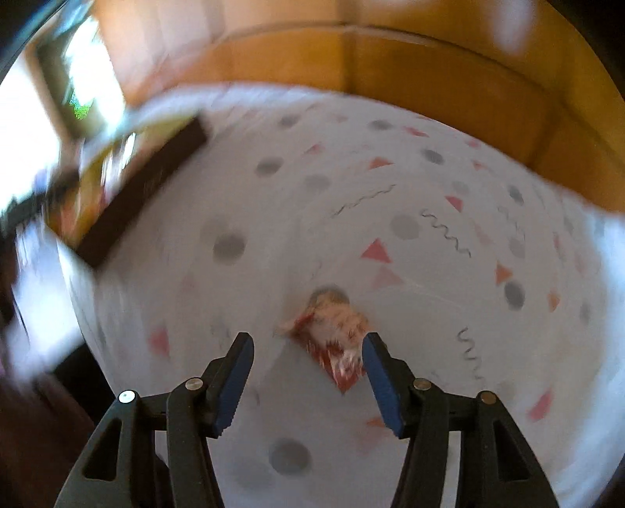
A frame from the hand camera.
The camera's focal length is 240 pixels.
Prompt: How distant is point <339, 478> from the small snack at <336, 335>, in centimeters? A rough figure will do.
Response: 10 cm

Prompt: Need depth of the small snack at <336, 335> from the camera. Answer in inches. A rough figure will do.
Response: 5 in

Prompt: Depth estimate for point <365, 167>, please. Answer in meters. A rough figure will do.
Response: 0.25 m

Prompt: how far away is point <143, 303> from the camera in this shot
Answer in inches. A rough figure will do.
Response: 7 in

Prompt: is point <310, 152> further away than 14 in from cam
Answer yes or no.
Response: no

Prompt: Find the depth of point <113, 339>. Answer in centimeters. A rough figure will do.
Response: 16 cm

